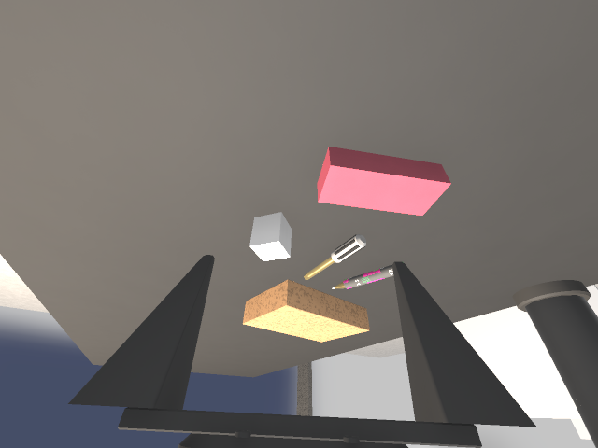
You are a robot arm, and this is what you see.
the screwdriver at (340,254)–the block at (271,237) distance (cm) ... 9.7
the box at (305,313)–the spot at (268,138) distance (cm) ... 28.2
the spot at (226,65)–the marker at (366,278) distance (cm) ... 30.1
